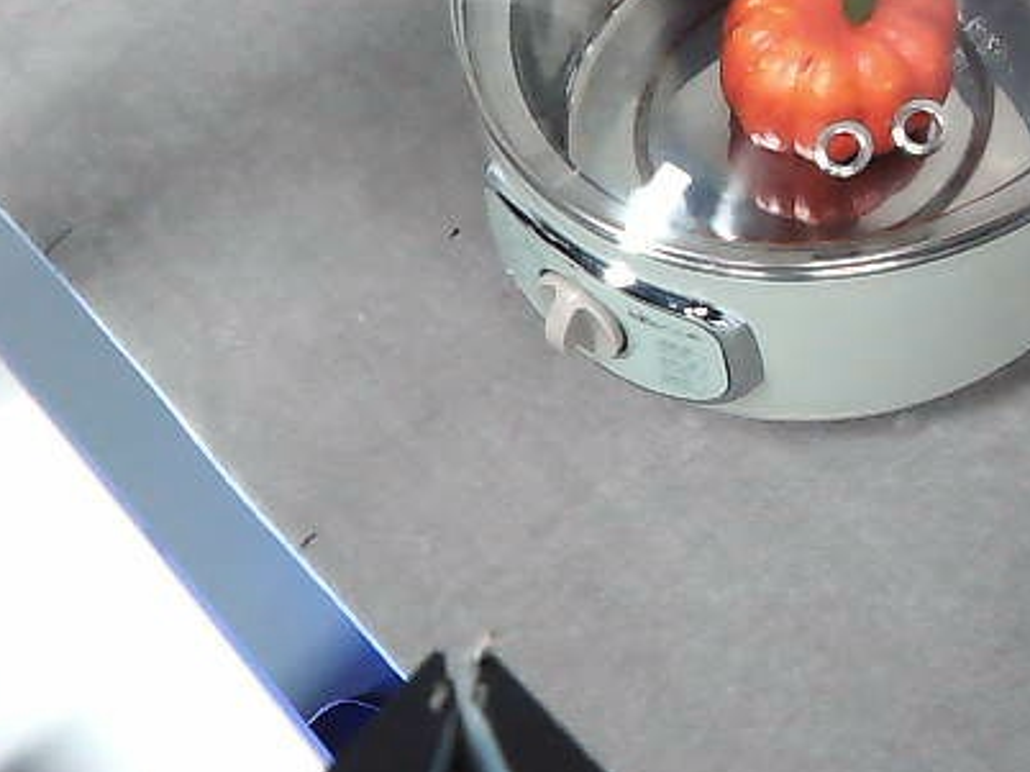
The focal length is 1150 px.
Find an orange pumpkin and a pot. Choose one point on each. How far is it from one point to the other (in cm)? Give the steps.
Orange pumpkin: pixel (841, 39), depth ≈ 38.8 cm
Pot: pixel (677, 257), depth ≈ 35.5 cm
Gap across the image ≈ 9.9 cm
Depth gap = 38.8 - 35.5 = 3.3 cm
Straight-line distance = √(gap across the image² + depth gap²) = √(9.9² + 3.3²) = 10.4 cm
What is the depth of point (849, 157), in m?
0.411
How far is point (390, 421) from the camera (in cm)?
51.1
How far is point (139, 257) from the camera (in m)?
0.574
